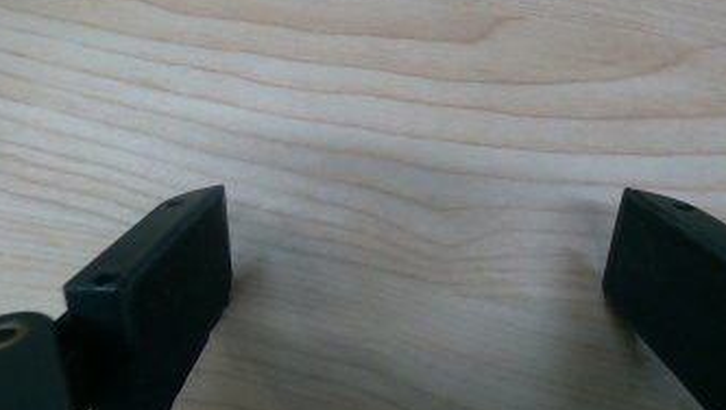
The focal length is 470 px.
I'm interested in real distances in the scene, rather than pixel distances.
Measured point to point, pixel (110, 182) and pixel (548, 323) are 4 in apart.
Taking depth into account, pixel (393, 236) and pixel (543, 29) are 3 in apart.
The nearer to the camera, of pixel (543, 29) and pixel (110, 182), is pixel (110, 182).
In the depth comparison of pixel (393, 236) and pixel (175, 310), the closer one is pixel (175, 310).
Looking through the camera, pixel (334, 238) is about 4 in away.
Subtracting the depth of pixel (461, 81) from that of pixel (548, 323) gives -1 in.
